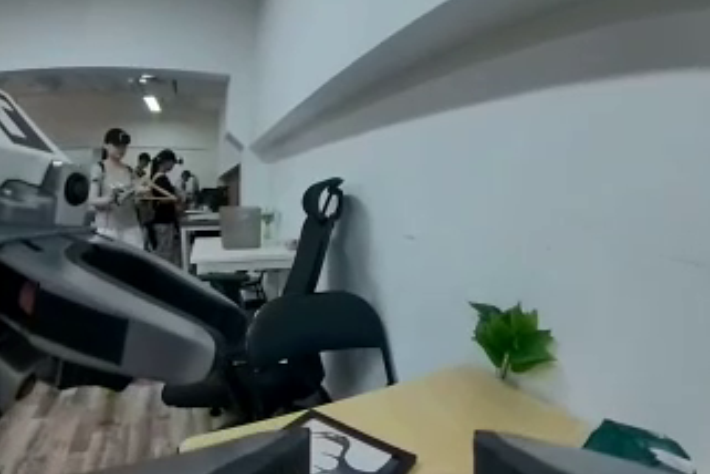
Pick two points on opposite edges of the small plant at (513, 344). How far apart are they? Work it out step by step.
Actual span ≈ 12.3 cm
Edge pixels: (511, 306), (515, 370)
Span in the image = √((515 − 511)² + (370 − 306)²) = 64 px
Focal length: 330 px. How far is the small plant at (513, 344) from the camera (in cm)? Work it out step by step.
Depth = focal length × actual span / span in the image = 330 × 12.3 / 64 = 63.4 cm
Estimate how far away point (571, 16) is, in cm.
47.9
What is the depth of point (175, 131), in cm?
450.4
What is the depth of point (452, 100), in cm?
78.1
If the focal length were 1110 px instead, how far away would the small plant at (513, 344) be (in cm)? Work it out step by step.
Depth = focal length × actual span / span in the image = 1110 × 12.3 / 64 = 213.3 cm
